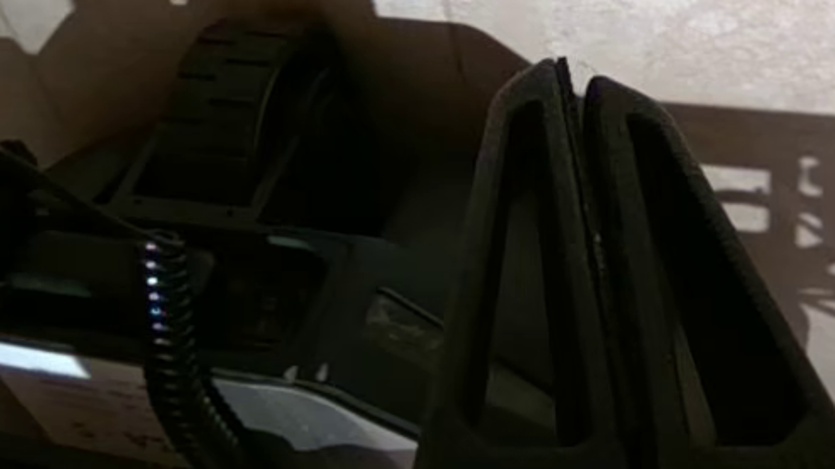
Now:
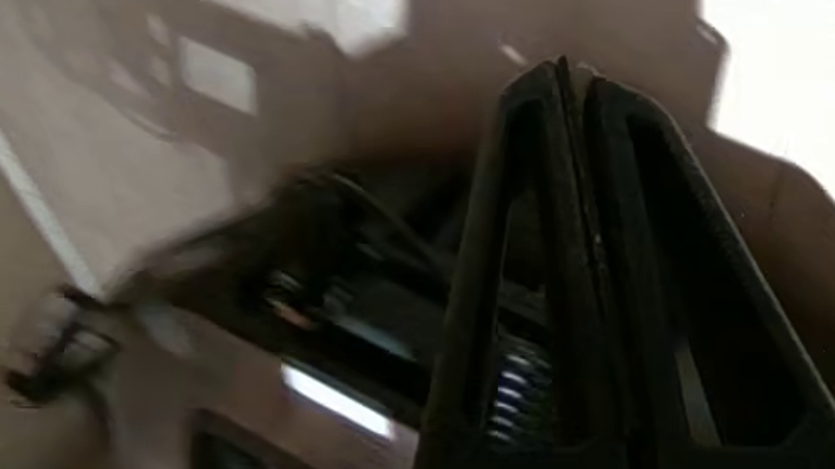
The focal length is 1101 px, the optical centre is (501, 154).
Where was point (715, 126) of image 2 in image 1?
[379, 9]
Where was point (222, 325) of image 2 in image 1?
out of view
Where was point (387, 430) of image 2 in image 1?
[82, 370]
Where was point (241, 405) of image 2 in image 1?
out of view
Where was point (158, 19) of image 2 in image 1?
out of view
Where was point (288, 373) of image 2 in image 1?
out of view
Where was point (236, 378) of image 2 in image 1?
out of view
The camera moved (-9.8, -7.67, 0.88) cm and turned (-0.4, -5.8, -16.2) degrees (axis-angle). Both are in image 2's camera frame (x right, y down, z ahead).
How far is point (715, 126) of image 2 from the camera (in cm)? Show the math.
In image 1: (379, 9)
Lens distortion: small
Corrected for the turn = (379, 9) rotated by (0.4, 5.8, 16.2) degrees = (536, -11)
Parallax in x = 536 − 715 = -179 px
Pixels from centre = 536 − 501 = 35 px
Depth = (focal length × move right − pixels from centre × move ahead) ÷ parallax = (1101 × (-9.8) − 35 × 0.88) ÷ (-179) = (-10789.8 − 30.8) ÷ (-179) = -10820.6 ÷ (-179) = 60.5 cm
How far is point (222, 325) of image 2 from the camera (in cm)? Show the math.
In image 1: out of view, so can't triangulate
Depth by eye ≈ 50.0 cm
